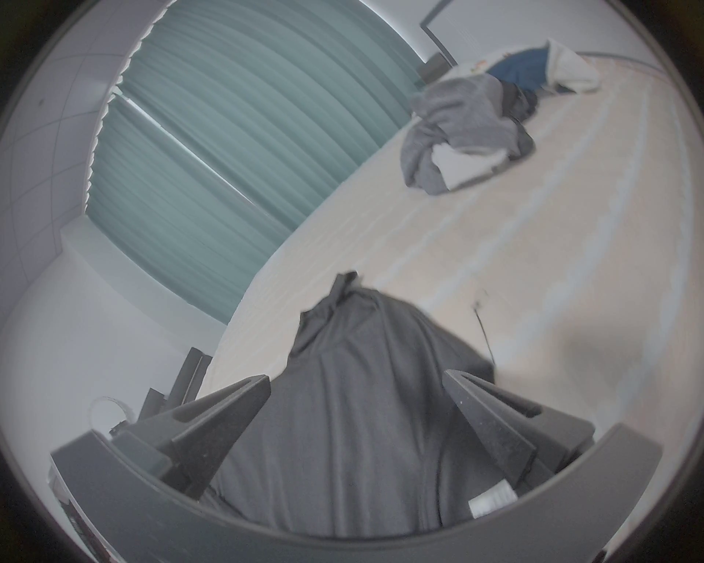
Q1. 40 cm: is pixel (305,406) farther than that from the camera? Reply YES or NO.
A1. NO

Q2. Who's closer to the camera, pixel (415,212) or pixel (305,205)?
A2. pixel (415,212)

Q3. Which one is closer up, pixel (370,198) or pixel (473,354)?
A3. pixel (473,354)

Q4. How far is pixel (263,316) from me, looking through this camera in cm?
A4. ~54.2 cm

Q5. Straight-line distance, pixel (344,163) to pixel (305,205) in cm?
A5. ~45.0 cm

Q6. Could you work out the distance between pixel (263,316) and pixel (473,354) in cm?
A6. ~55.8 cm

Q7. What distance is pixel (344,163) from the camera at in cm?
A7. ~128.3 cm

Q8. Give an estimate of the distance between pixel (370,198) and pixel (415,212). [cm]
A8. ~24.0 cm

